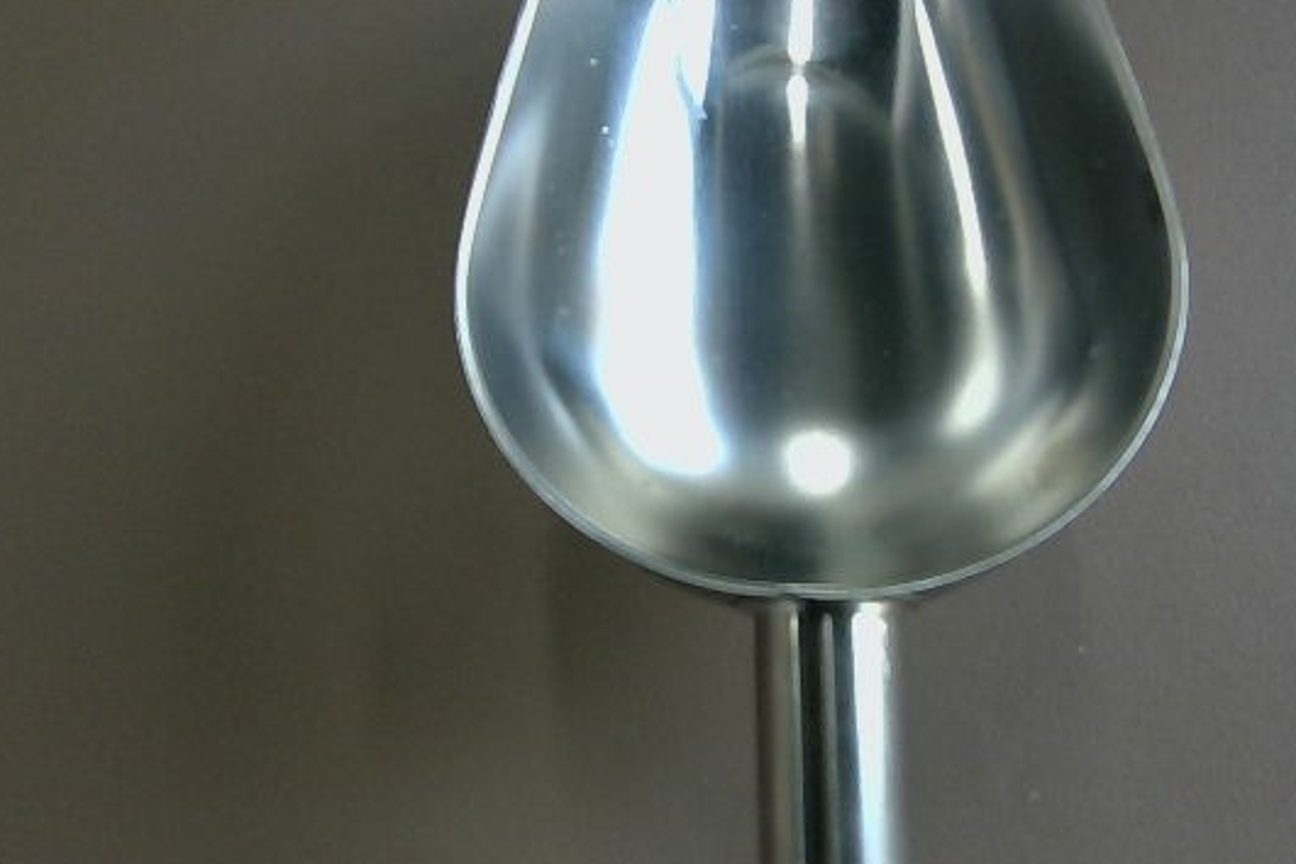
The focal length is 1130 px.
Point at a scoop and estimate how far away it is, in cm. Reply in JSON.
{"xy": [882, 52], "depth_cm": 19.3}
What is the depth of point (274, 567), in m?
0.214
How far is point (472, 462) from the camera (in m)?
0.215
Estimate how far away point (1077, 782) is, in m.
0.196
